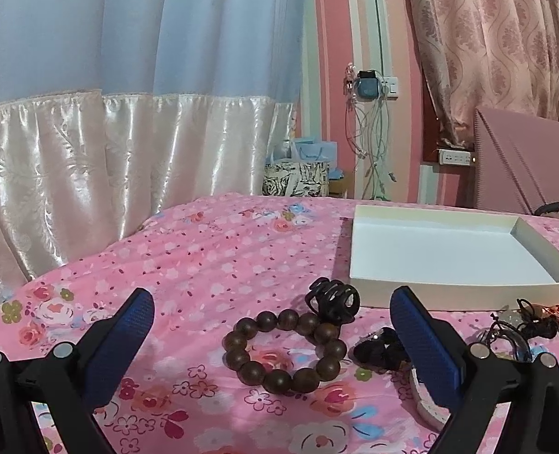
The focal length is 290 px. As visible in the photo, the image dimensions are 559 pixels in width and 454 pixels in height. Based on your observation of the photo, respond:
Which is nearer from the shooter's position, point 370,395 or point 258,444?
point 258,444

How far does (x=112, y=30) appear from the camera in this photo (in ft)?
0.992

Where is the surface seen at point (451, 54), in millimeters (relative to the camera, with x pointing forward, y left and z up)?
(866, -717, 693)

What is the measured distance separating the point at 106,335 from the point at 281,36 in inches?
38.69

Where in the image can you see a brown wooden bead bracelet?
[284,350]

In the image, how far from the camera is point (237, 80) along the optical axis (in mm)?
647

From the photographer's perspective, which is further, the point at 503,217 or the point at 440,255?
the point at 503,217

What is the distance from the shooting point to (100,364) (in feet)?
0.206

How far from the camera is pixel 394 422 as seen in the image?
5.77 inches

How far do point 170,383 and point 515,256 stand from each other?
47.6cm

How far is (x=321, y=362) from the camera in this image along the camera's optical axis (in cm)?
19.5

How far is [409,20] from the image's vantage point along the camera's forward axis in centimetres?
88.3

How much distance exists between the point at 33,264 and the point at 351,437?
434mm

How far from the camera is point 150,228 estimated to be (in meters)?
0.467

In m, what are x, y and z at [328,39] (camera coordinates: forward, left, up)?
(1.030, -0.216, 0.795)

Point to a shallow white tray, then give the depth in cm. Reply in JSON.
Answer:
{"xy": [448, 286], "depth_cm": 24.3}

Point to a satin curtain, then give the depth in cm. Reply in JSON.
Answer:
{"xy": [38, 175], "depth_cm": 26.9}

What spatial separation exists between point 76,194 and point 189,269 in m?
0.197

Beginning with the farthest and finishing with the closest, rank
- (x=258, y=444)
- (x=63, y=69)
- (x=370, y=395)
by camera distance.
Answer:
(x=63, y=69), (x=370, y=395), (x=258, y=444)

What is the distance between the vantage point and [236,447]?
0.138 meters
